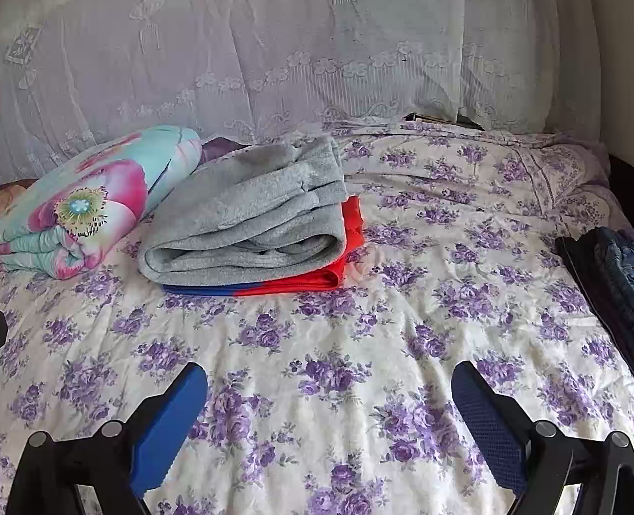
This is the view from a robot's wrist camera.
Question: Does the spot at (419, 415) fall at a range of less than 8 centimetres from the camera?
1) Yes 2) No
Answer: 2) No

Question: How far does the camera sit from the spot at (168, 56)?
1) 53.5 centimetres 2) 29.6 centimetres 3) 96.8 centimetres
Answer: 1) 53.5 centimetres

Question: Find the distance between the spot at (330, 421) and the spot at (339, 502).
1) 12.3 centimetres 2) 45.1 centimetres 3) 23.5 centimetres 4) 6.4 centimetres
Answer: 4) 6.4 centimetres

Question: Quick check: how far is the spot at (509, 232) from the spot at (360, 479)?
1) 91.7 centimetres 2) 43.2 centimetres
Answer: 2) 43.2 centimetres

